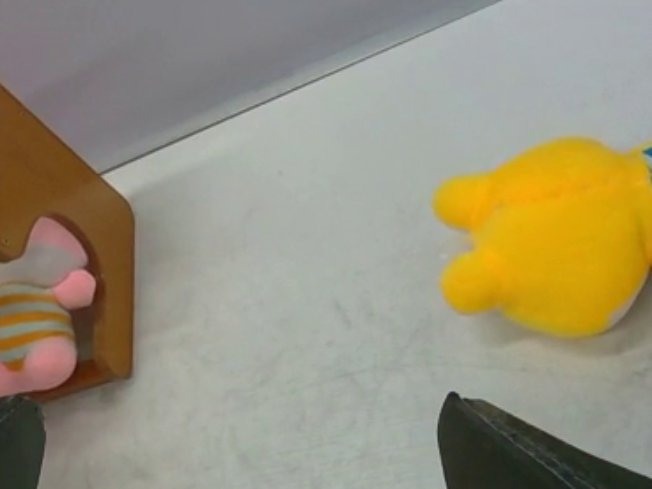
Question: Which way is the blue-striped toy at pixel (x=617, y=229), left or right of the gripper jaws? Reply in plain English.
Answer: For the blue-striped toy at pixel (x=617, y=229), it's right.

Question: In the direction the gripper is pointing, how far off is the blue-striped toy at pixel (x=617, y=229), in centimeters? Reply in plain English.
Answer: Approx. 19 cm.

